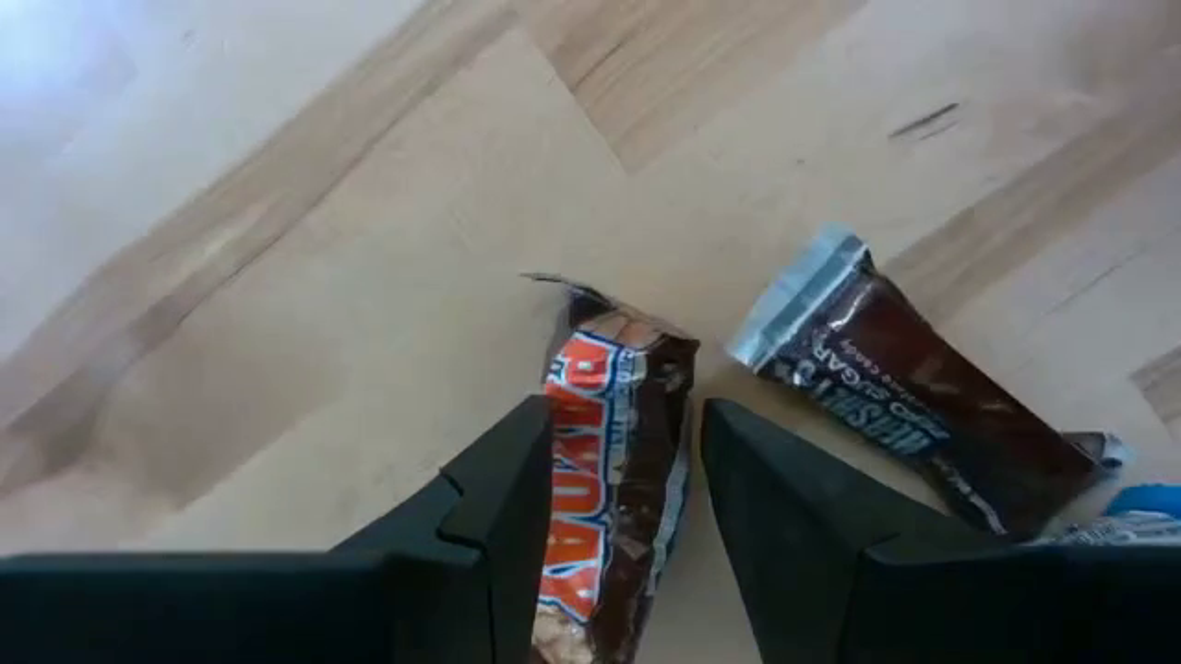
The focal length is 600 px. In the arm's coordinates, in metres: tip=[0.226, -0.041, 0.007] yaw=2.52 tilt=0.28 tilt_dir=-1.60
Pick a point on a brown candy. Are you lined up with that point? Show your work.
Brown candy: at (609, 469)
Spot straight below the gripper: (645, 430)
Gap right in the picture ≈ -0.005 m
Gap up in the picture ≈ -0.006 m
Picture right, in the arm's axes = (cos(yaw), sin(yaw)) = (cos(2.52), sin(2.52)) = (-0.813, 0.582)
Picture up, in the arm's axes = (-sin(yaw), cos(yaw)) = (-0.582, -0.813)
Move = gap right × picture right + gap up × picture up = -0.005 × (-0.813, 0.582) + (-0.006) × (-0.582, -0.813) = (0.008, 0.002) m
Goal = tip + move = (0.226, -0.041) + (0.008, 0.002) = (0.234, -0.039) m
Distance to move = √(0.008² + 0.002²) = 0.008 m
Lined up (within 0.02 m)? 0.008 < 0.02, so yes
